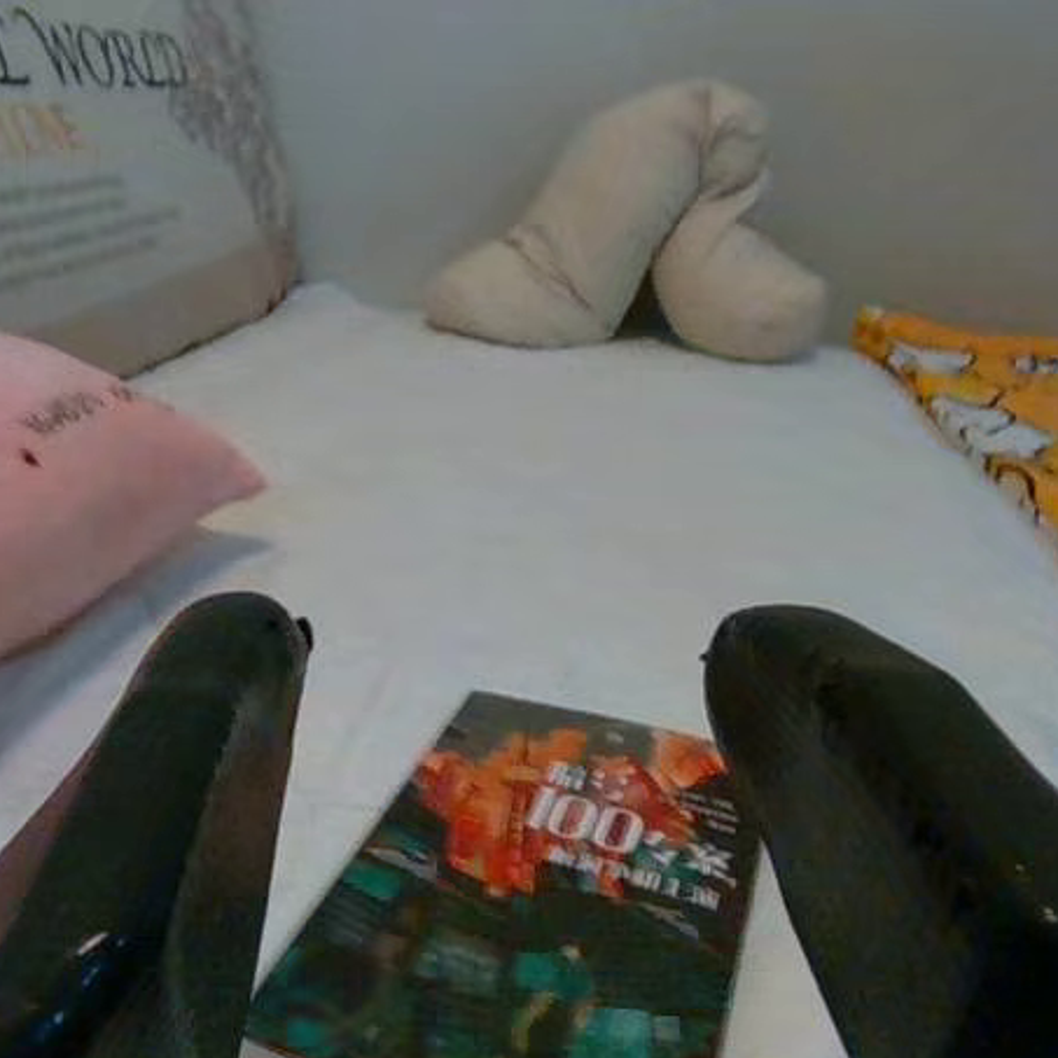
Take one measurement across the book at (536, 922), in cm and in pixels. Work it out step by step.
True size ≈ 14.0 cm
Edges: (338, 880), (733, 964)
Size in the image = sqrt((733 - 338)^2 + (964 - 880)^2) = 404 px
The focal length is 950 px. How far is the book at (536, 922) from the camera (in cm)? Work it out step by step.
Depth = focal length * true size / size in the image = 950 * 14.0 / 404 = 32.9 cm
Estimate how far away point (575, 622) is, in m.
0.535
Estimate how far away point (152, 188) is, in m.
0.945
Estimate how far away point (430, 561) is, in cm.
59.8
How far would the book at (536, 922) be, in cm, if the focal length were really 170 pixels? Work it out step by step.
Depth = focal length * true size / size in the image = 170 * 14.0 / 404 = 5.9 cm
